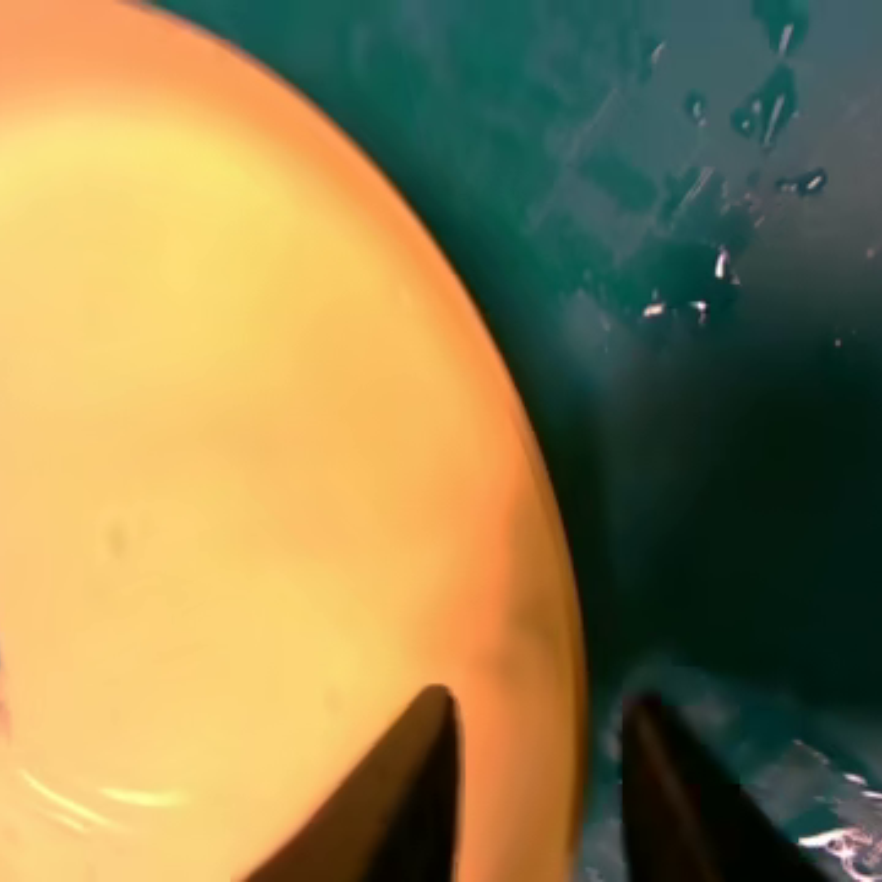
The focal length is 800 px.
TCP delta to the yellow plate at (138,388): 6.6cm to the left, then 2.5cm up, then 4.9cm forward.
